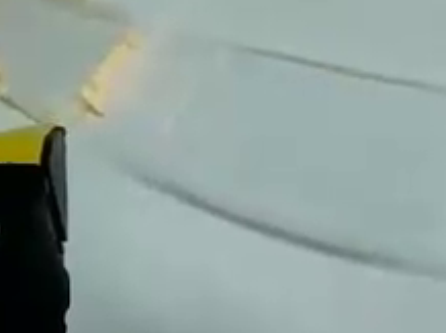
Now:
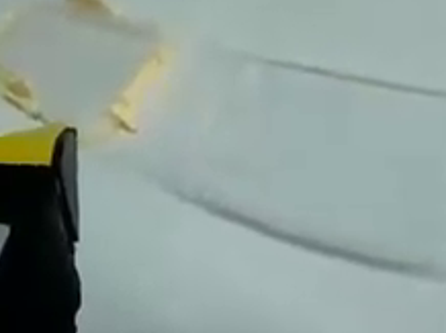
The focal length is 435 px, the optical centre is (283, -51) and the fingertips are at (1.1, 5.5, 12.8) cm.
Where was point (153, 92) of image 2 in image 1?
[122, 77]
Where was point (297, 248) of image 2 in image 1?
[272, 239]
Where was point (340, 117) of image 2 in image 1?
[315, 106]
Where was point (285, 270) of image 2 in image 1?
[260, 261]
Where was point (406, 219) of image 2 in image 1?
[382, 211]
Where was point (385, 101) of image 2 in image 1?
[361, 91]
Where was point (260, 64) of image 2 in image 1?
[234, 51]
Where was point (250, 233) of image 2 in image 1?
[223, 223]
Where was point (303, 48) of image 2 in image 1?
[278, 35]
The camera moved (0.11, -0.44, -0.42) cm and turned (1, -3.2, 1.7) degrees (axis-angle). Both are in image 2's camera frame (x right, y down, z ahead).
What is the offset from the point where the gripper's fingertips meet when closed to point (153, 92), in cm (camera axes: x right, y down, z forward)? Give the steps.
In image 1: (122, 77)
Lens distortion: too large to triangulate
Depth ≈ 26.8 cm
Right of the camera ≈ -8.6 cm
Down from the camera ≈ 9.5 cm
Offset = (right, down, depth) − fingertips = (-8.6, 9.5, 26.8) − (1.1, 5.5, 12.8) = (-9.7, 4.0, 14.0) cm
Is that point where the fingertips would close? no
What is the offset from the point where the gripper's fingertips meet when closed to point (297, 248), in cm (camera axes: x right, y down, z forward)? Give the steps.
In image 1: (272, 239)
Lens distortion: too large to triangulate
Depth ≈ 17.0 cm
Right of the camera ≈ 0.7 cm
Down from the camera ≈ 14.2 cm
Offset = (right, down, depth) − fingertips = (0.7, 14.2, 17.0) − (1.1, 5.5, 12.8) = (-0.4, 8.7, 4.2) cm
Is that point where the fingertips would close? no
